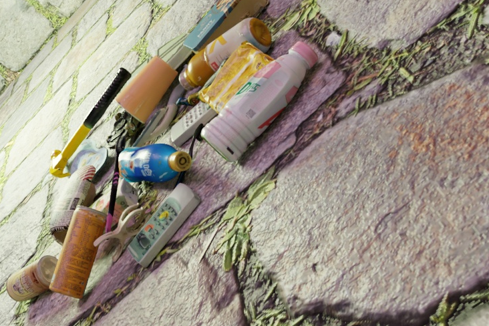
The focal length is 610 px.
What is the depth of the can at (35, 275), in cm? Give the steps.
Edges: (6, 289), (58, 260)
Physical span ≈ 11.0 cm
Span in pixels = √((58 - 6)² + (289 - 260)²) = 60 px
Distance = focal length × physical span / span in pixels = 610 × 11.0 / 60 = 111.8 cm
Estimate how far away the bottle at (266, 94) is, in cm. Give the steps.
Edges: (310, 46), (214, 150)
Physical span ≈ 20.4 cm
Span in pixels = √((310 - 214)² + (150 - 46)²) = 142 px
Distance = focal length × physical span / span in pixels = 610 × 20.4 / 142 = 87.6 cm
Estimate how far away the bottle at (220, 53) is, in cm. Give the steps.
Edges: (178, 78), (268, 29)
Physical span ≈ 18.3 cm
Span in pixels = √((268 - 178)² + (78 - 29)²) = 102 px
Distance = focal length × physical span / span in pixels = 610 × 18.3 / 102 = 109.4 cm
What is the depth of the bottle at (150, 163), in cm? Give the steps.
Edges: (119, 167), (191, 158)
Physical span ≈ 12.0 cm
Span in pixels = √((191 - 119)² + (167 - 158)²) = 73 px
Distance = focal length × physical span / span in pixels = 610 × 12.0 / 73 = 100.3 cm
